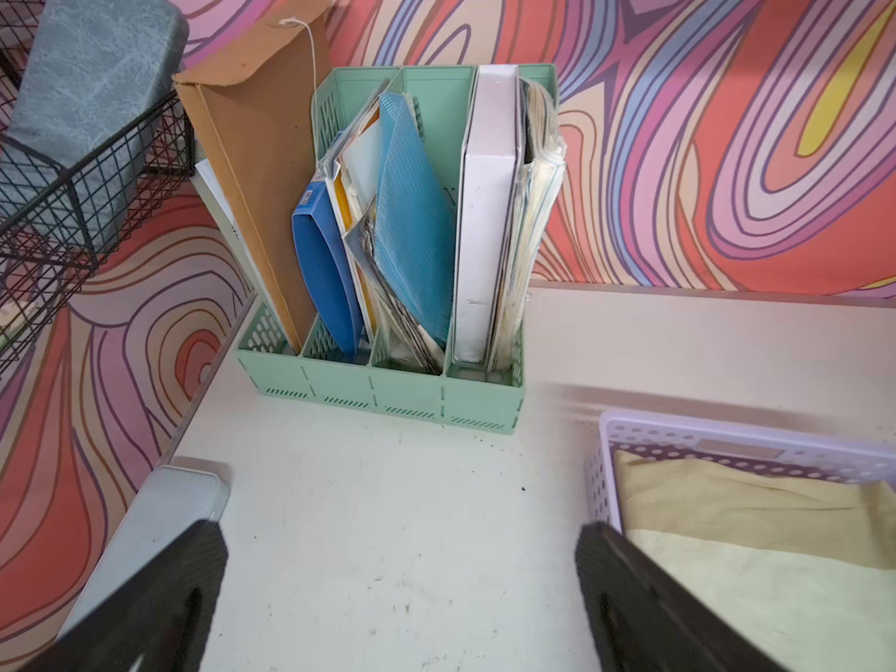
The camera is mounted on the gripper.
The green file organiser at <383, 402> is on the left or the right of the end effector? left
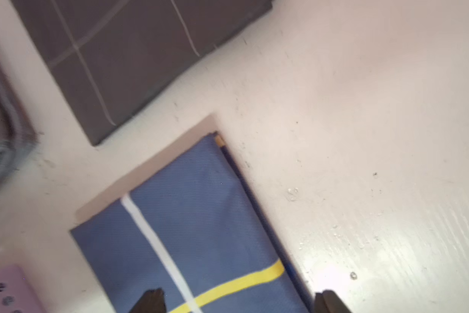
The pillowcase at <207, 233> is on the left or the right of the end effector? left
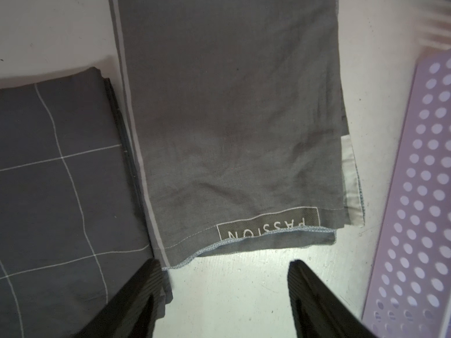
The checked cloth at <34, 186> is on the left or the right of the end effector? left
